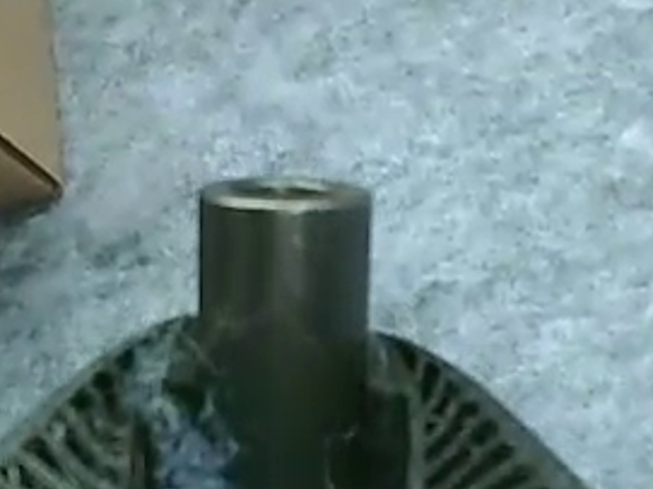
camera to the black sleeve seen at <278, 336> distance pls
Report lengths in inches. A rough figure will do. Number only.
4
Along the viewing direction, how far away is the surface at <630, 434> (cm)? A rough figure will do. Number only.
17
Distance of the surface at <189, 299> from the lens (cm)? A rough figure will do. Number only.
20
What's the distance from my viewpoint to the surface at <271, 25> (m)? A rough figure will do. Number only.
0.21
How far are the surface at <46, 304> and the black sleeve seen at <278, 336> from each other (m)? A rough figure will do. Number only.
0.11
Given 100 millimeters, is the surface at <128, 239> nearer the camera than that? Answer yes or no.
no
